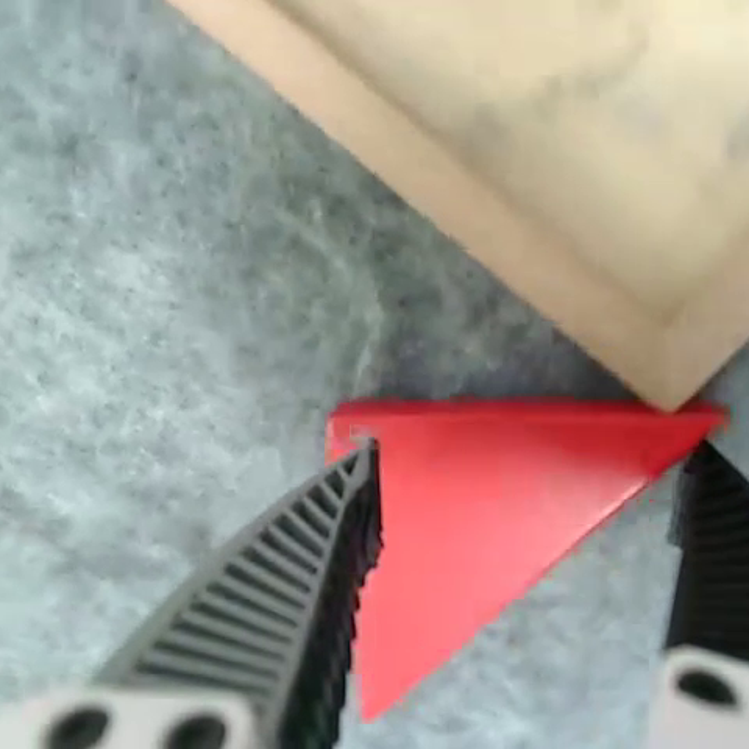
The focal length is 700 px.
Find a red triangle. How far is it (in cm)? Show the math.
Pixel: (492, 484)
Edges: (404, 403), (546, 569)
Size in pixels = √((546 − 404)² + (569 − 403)²) = 218 px
Real size ≈ 3.9 cm
Depth = focal length × real size / size in pixels = 700 × 3.9 / 218 = 12.5 cm
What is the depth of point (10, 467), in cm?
15.6
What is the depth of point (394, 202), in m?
0.122
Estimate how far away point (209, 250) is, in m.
0.131
